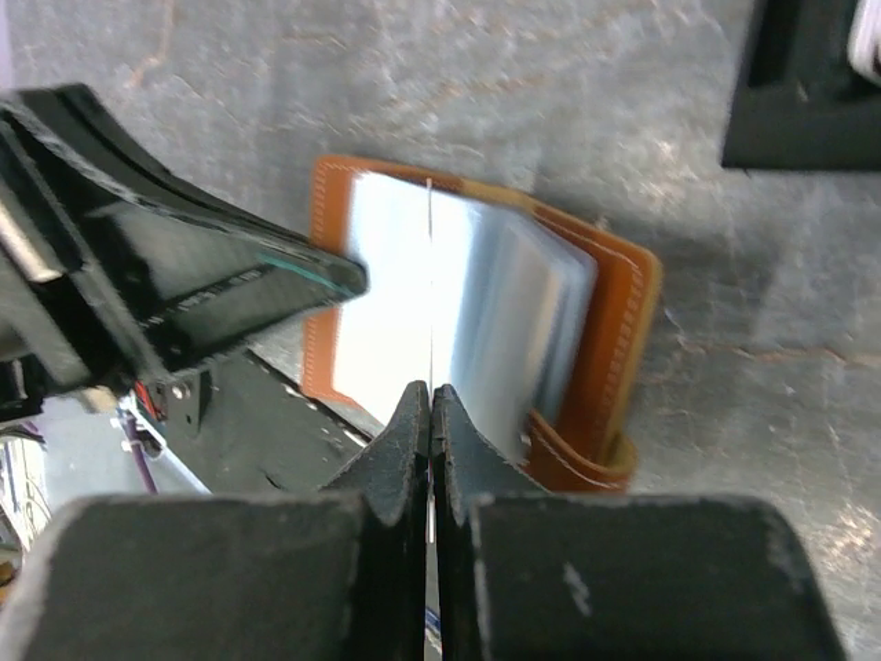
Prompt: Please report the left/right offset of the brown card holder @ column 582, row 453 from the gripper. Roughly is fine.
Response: 2 in to the right

